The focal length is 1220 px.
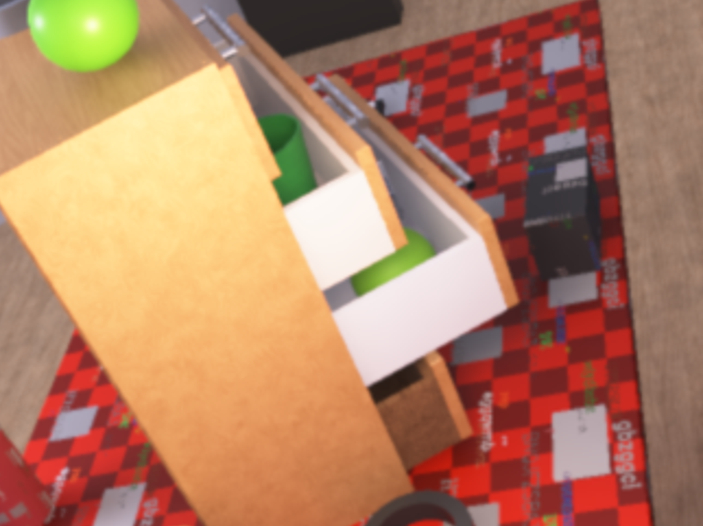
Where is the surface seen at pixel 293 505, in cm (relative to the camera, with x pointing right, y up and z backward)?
(-5.2, -21.8, -108.2)

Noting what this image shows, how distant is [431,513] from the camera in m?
1.084

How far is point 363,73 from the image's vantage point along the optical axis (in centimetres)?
183.3

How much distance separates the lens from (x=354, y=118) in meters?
1.105

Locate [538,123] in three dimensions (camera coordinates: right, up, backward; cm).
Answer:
(23.5, 17.5, -155.4)

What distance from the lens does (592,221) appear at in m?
1.285

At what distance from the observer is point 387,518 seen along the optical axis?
3.539ft

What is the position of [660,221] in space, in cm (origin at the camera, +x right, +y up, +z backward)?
(68.8, 9.1, -274.8)

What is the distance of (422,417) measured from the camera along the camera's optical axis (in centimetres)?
111.3

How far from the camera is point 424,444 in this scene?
1.129 meters

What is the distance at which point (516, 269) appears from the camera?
1.336m

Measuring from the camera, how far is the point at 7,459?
1.224 m
